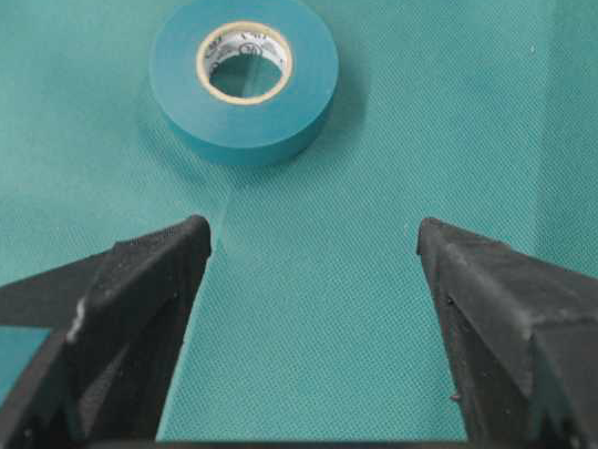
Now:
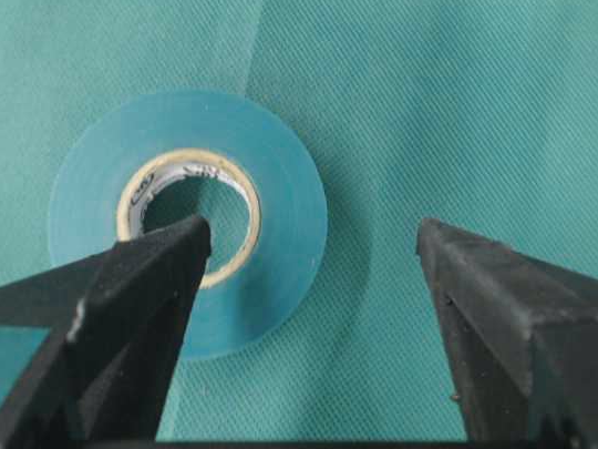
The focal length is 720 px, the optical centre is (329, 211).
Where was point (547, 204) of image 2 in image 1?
[496, 80]
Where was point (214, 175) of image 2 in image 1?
[260, 51]
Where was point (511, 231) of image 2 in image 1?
[470, 96]
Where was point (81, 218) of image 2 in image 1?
[170, 61]
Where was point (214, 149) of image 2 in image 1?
[263, 22]
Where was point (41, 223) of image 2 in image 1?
[137, 80]
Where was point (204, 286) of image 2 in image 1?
[253, 106]
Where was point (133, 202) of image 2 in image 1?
[206, 56]
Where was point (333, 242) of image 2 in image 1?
[343, 99]
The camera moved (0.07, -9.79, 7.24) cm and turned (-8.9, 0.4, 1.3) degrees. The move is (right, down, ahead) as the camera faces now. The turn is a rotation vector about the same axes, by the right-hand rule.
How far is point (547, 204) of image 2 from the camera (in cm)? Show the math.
In image 1: (496, 80)
Lens distortion: small
Without the rotation = (496, 80) rotated by (8.9, -0.4, -1.3) degrees = (493, -44)
Parallax in y = -44 - 204 = -248 px
Pixels from centre = -44 - 211 = -255 px
Depth = (focal length * move down - pixels from centre * move ahead) / parallax = (720 * (-9.79) - (-255) * 7.24) / (-248) = (-7048.8 - (-1846.2)) / (-248) = -5202.6 / (-248) = 21.0 cm
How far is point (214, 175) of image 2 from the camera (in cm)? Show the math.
In image 1: (260, 51)
Lens distortion: small
Without the rotation = (260, 51) rotated by (8.9, -0.4, -1.3) degrees = (246, -70)
Parallax in y = -70 - 175 = -245 px
Pixels from centre = -70 - 211 = -281 px
Depth = (focal length * move down - pixels from centre * move ahead) / parallax = (720 * (-9.79) - (-281) * 7.24) / (-245) = (-7048.8 - (-2034.44)) / (-245) = -5014.36 / (-245) = 20.5 cm
